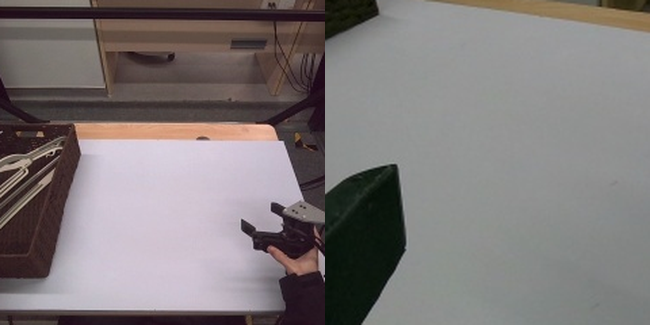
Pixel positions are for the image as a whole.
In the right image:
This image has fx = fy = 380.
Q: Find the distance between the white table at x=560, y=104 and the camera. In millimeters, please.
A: 317mm
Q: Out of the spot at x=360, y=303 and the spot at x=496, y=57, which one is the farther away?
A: the spot at x=496, y=57
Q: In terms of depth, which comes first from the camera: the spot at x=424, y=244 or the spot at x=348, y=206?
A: the spot at x=348, y=206
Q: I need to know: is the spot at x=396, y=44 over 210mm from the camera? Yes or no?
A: yes
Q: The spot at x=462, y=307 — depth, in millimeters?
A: 203mm
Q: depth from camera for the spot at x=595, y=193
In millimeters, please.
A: 240mm
